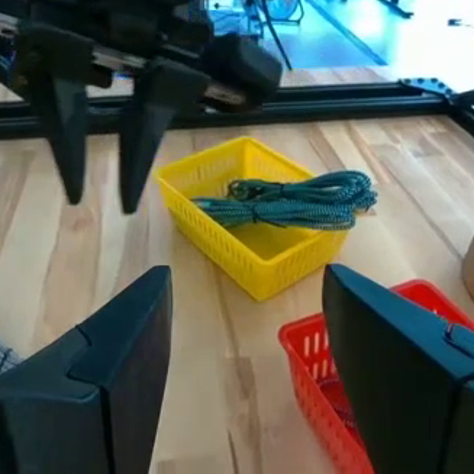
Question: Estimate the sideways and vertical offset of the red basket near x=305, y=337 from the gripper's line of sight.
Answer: Right 4.4 cm, down 11.4 cm

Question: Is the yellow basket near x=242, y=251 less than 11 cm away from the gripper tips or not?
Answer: No

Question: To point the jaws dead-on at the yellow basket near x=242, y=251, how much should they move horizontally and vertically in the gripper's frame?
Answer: Right 1.0 cm, down 9.1 cm

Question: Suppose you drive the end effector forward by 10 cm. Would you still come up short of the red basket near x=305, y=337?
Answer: Yes

